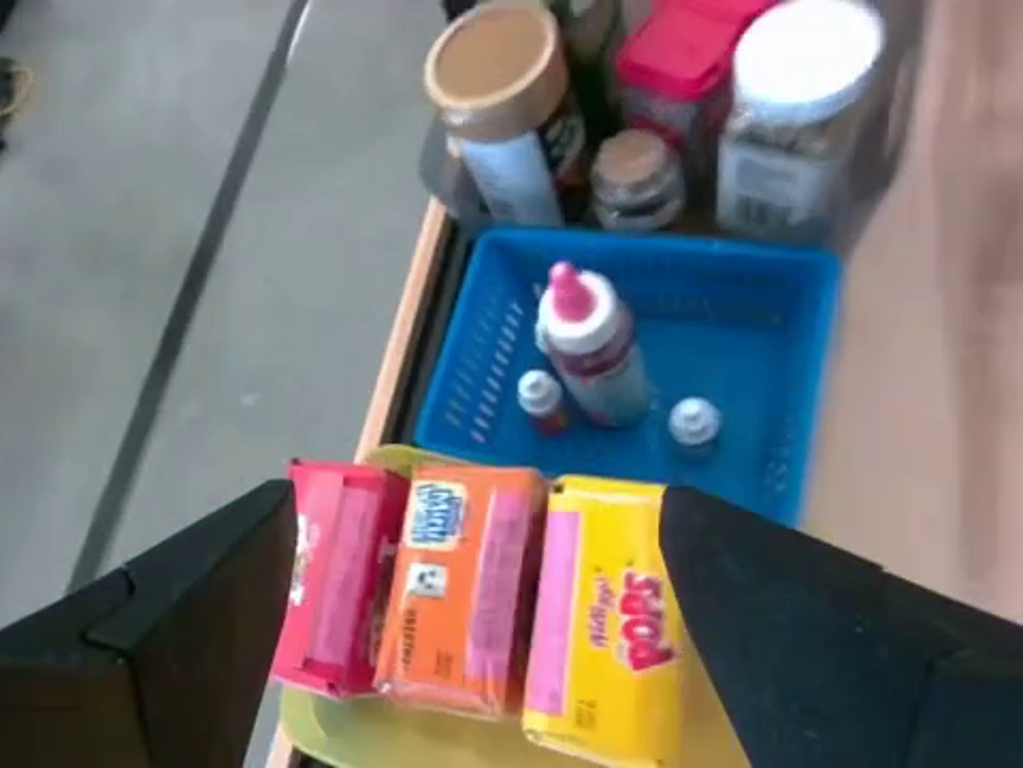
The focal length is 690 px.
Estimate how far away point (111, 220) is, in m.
1.932
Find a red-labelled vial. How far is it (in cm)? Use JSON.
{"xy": [536, 387], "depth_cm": 30.4}
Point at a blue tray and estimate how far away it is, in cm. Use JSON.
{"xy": [732, 299], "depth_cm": 30.7}
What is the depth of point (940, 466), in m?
0.275
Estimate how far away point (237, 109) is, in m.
1.889
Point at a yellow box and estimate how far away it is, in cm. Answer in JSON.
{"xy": [608, 649], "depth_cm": 18.1}
